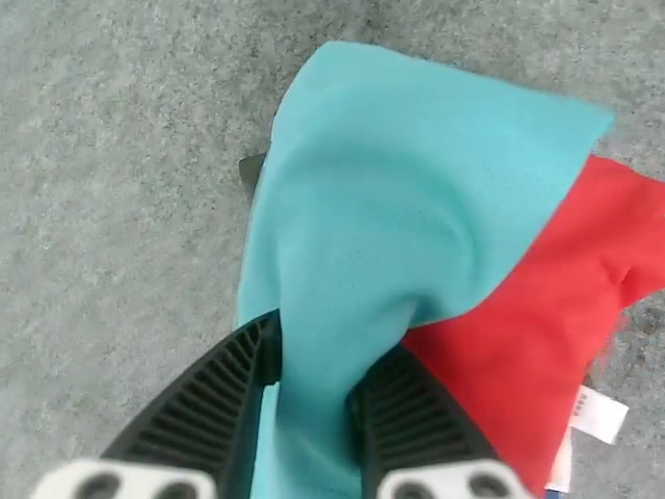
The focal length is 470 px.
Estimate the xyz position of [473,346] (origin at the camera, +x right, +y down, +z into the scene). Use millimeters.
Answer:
(44, 32, 157)

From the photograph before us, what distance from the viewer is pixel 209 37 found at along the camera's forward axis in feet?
0.885

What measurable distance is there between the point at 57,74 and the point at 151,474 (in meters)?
0.293

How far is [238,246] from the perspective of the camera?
26.9 centimetres

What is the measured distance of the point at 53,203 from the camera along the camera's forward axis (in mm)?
289

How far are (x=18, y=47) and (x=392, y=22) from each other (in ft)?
0.765

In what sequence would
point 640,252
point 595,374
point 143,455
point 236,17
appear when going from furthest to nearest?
point 236,17 > point 595,374 > point 640,252 > point 143,455

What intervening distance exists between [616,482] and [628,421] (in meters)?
0.032

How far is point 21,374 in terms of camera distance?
293mm

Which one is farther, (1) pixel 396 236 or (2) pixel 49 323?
(2) pixel 49 323

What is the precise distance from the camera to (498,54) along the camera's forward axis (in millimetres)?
245

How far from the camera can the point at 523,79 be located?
0.801 ft

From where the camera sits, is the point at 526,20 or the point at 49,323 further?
the point at 49,323

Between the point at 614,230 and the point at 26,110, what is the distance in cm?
32.6

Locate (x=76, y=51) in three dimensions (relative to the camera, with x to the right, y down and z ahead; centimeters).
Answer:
(-16.2, -12.0, 28.4)

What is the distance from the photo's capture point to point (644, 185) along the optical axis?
152 mm

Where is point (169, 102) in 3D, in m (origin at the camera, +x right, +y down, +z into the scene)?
(-0.101, -0.086, 0.275)

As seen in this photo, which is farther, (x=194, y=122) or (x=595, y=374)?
(x=194, y=122)

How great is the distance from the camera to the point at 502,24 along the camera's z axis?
0.802ft

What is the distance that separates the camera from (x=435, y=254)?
11.1 centimetres

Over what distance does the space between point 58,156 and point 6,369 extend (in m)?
0.138

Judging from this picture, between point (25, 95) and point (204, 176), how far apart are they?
129 millimetres

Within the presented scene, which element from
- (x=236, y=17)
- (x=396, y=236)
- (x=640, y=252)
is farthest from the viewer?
(x=236, y=17)
